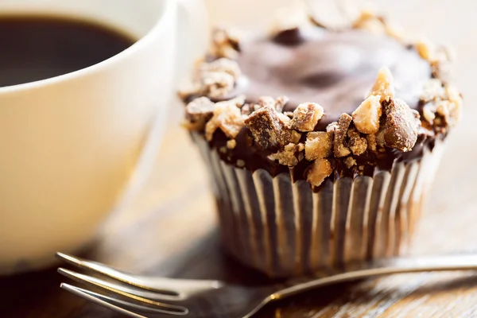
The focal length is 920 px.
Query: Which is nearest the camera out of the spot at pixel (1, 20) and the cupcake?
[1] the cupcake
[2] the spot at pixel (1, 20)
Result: 1
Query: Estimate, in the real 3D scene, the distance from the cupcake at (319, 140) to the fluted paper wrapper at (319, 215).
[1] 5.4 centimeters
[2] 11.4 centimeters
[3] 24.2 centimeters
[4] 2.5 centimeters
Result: 4
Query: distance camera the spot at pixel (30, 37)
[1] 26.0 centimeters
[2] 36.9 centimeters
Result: 1
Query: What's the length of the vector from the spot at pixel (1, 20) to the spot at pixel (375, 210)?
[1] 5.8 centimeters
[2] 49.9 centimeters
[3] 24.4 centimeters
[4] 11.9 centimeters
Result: 4
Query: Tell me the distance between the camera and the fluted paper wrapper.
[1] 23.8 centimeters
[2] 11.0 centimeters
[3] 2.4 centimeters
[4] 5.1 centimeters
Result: 1
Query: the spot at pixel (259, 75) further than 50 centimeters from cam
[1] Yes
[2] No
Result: 2
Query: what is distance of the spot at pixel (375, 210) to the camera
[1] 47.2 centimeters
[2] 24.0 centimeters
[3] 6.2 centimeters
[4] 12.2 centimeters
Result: 2
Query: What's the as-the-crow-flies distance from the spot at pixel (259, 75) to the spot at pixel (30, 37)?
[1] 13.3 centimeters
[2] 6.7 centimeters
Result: 2
